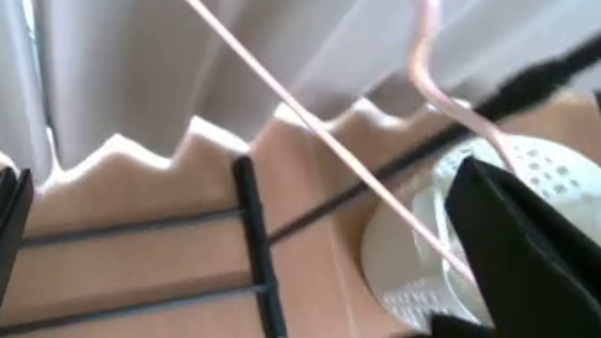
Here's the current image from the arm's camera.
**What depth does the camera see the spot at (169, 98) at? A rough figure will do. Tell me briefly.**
1016mm from the camera.

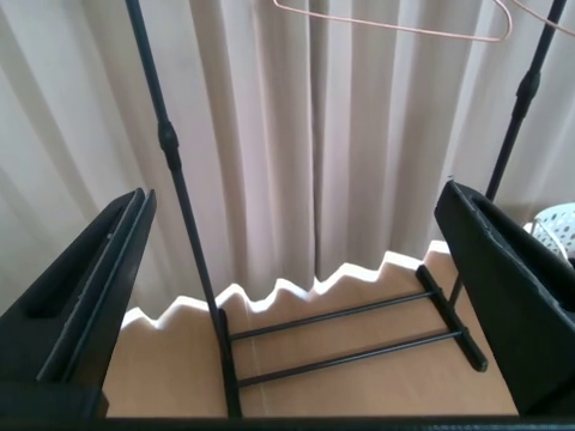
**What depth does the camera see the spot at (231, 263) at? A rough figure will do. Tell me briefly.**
1332mm from the camera.

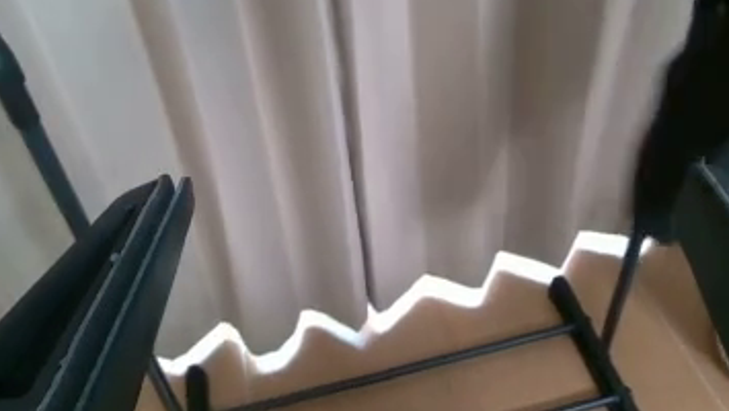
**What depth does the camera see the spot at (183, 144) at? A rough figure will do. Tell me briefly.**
1009mm from the camera.

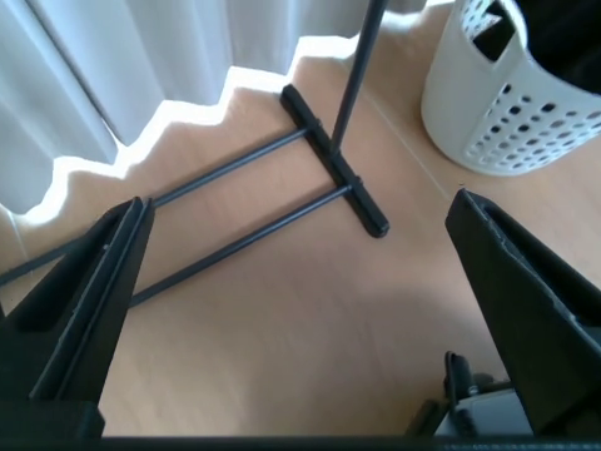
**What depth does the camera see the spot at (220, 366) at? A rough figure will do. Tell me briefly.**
761mm from the camera.

